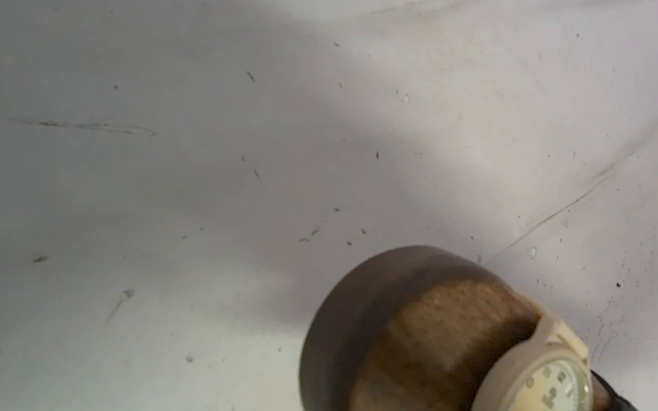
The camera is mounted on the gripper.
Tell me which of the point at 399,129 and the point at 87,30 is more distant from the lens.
the point at 399,129
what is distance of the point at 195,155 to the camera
0.152 m
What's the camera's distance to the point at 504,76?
0.219 m
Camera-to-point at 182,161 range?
0.150 m
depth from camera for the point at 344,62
0.177 m
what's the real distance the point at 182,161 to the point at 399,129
0.079 m
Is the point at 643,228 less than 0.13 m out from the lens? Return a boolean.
false
